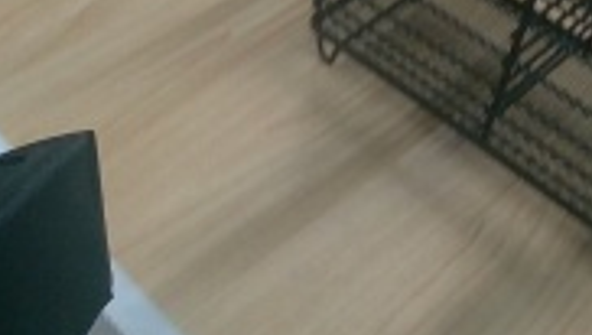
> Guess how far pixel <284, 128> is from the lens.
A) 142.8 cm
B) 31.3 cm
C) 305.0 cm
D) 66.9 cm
B
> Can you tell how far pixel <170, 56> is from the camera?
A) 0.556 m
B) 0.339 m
B
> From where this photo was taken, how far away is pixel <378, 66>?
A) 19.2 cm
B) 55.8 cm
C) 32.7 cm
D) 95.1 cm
C
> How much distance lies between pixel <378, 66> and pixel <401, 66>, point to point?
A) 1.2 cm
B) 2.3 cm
A
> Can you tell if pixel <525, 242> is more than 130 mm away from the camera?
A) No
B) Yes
B
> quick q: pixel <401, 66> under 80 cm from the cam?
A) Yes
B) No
A
